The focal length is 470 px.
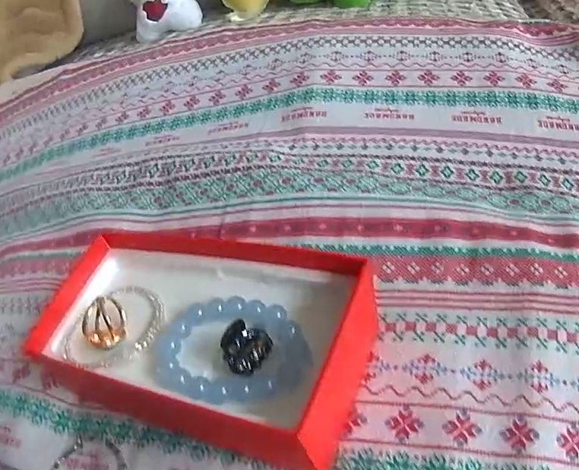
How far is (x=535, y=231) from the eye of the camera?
10.15 inches

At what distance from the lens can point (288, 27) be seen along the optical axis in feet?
1.59

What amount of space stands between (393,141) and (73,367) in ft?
0.90

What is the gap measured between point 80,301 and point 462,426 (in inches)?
8.97

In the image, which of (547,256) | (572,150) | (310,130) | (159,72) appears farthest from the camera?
(159,72)

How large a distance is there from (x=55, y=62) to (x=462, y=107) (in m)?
0.67

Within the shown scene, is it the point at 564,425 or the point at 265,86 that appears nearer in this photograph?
the point at 564,425

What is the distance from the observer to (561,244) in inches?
9.74

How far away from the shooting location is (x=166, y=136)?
0.45m

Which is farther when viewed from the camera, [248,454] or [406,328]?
[406,328]

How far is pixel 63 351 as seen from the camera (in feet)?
0.79

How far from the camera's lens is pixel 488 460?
17.8 cm

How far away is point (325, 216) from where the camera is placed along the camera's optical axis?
30.2 centimetres

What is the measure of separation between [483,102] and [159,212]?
273 millimetres

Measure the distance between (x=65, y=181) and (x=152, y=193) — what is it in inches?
4.39

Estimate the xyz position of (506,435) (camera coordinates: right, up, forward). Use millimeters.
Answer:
(101, -86, 184)

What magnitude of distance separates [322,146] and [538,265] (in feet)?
0.62

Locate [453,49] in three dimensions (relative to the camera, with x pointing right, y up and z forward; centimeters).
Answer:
(14.6, 18.3, 39.9)

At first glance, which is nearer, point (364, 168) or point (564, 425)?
point (564, 425)

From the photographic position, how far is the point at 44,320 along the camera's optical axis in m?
0.24

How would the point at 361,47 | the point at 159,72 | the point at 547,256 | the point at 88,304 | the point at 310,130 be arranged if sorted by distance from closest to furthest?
1. the point at 547,256
2. the point at 88,304
3. the point at 310,130
4. the point at 361,47
5. the point at 159,72

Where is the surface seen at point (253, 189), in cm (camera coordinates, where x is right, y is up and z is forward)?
(-2.5, 3.3, 33.2)

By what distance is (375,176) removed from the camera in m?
0.32
